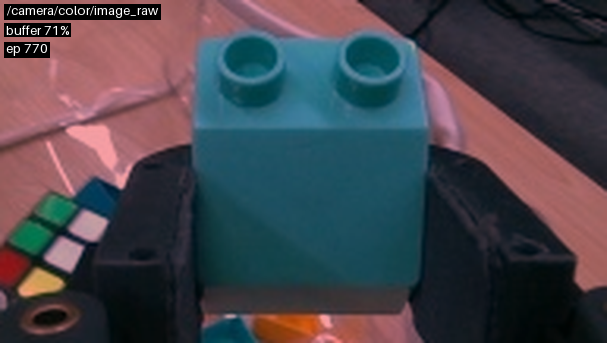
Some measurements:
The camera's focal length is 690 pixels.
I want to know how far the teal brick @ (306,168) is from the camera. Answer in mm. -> 87
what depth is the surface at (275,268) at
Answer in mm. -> 91
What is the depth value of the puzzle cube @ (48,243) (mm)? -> 295
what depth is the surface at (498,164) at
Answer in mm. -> 486
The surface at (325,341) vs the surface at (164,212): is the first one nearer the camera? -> no
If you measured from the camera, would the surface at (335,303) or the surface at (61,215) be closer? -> surface at (335,303)
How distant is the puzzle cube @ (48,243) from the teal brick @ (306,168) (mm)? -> 238
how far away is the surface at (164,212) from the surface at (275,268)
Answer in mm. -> 20
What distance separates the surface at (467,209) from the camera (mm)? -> 81
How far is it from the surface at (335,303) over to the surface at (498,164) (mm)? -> 412
